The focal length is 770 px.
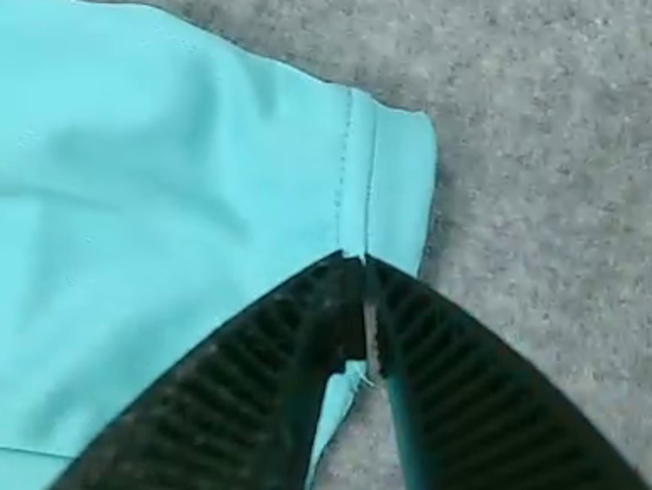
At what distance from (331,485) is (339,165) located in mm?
98

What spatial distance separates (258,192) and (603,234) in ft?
0.35

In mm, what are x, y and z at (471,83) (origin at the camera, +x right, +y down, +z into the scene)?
(43, -47, 222)

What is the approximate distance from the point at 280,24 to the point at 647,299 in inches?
5.54

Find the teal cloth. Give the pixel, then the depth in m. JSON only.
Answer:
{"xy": [55, 173], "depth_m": 0.207}

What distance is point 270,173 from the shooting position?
206 mm

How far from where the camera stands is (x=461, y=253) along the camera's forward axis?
22.9 centimetres

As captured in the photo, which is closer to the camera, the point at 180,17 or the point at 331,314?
the point at 331,314

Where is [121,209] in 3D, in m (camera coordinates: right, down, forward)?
(-0.055, -0.010, 0.211)

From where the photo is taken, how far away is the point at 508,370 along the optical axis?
0.337 ft

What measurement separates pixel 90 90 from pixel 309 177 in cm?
6.1

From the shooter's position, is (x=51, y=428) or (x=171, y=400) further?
(x=51, y=428)

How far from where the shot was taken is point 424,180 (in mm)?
202

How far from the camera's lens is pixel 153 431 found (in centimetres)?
9.6

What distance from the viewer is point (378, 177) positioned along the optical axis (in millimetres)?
199

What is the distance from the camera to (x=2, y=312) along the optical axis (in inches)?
8.28

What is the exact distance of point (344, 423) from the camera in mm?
232

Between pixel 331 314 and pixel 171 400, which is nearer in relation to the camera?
pixel 171 400
